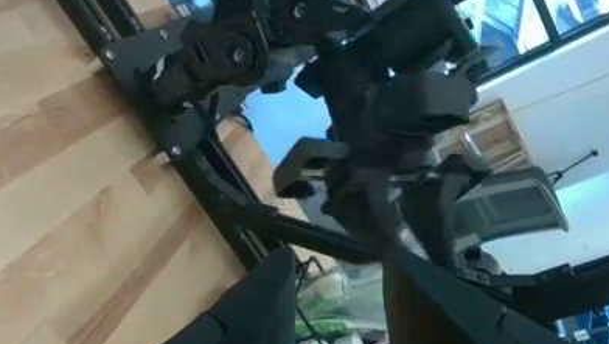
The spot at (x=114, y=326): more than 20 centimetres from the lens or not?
Yes
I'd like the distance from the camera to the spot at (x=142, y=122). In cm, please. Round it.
Approximately 50 centimetres
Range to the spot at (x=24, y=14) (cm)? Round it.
Approximately 43 centimetres
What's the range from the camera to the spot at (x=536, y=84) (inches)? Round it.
Approximately 156 inches
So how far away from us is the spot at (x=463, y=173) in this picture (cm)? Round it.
Approximately 40 centimetres
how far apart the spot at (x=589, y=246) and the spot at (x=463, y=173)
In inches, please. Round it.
Approximately 160 inches
